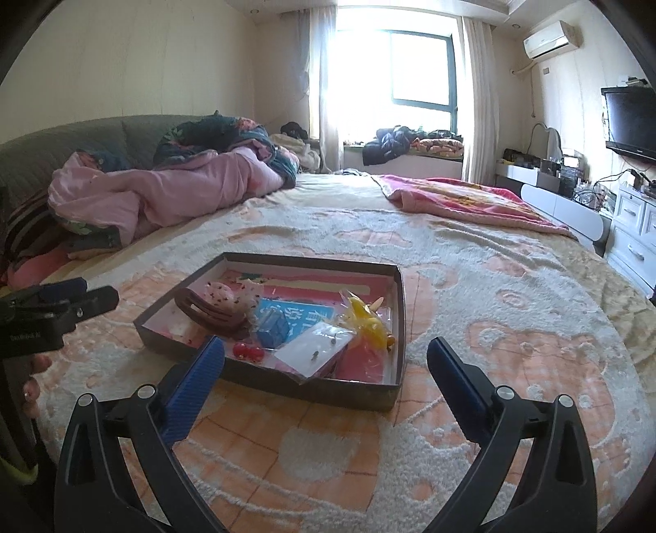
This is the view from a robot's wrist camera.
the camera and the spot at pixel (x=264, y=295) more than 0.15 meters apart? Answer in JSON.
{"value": true}
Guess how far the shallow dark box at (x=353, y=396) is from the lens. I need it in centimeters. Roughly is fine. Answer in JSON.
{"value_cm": 18}
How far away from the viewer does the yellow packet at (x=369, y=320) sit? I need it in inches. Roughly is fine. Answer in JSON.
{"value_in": 10}
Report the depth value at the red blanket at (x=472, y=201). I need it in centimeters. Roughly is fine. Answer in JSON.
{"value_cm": 88}
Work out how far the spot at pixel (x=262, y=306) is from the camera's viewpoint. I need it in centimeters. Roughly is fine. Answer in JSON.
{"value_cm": 33}
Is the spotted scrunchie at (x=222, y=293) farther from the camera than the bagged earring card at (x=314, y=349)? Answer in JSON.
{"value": true}
